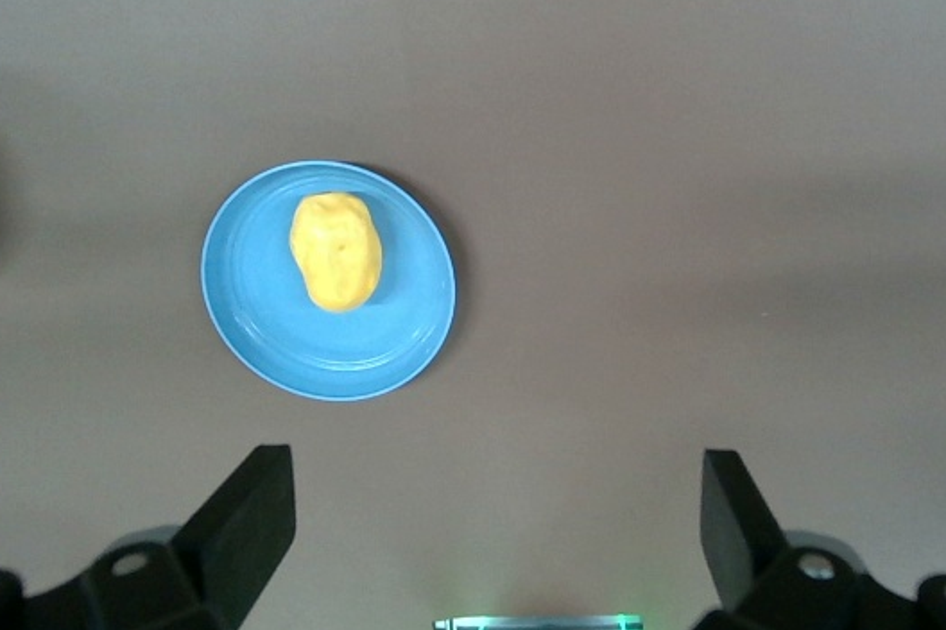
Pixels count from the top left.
the yellow potato fingertip range (cm) = 36.4
the blue plate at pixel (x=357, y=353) lateral displacement from the fingertips (cm) = left by 14.5
forward distance from the jaw tips along the gripper's axis to the blue plate (cm) = 39.8
